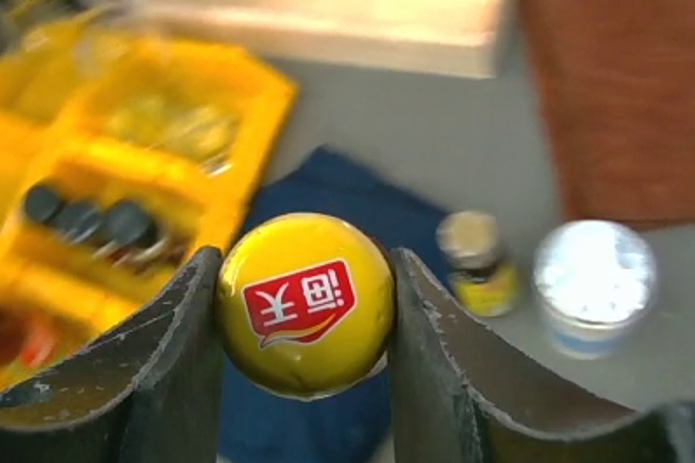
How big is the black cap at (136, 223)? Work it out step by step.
True size ~ 4.0 cm
Opposite edges: (105, 223), (156, 223)
Size in the image = 156 - 105 = 51 px
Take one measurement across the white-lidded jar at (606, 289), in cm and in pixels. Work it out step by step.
True size ~ 6.1 cm
Opposite edges: (535, 289), (653, 289)
Size in the image = 653 - 535 = 118 px
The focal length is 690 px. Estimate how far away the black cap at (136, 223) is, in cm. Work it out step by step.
Distance = focal length * true size / size in the image = 690 * 4.0 / 51 = 54.1 cm
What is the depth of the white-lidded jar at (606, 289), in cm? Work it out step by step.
Distance = focal length * true size / size in the image = 690 * 6.1 / 118 = 35.7 cm
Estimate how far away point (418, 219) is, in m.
0.544
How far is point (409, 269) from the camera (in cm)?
12.6
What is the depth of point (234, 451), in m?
0.504
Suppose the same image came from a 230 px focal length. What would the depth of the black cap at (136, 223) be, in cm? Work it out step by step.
Distance = focal length * true size / size in the image = 230 * 4.0 / 51 = 18.0 cm
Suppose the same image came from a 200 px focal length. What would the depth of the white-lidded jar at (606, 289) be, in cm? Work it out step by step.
Distance = focal length * true size / size in the image = 200 * 6.1 / 118 = 10.3 cm
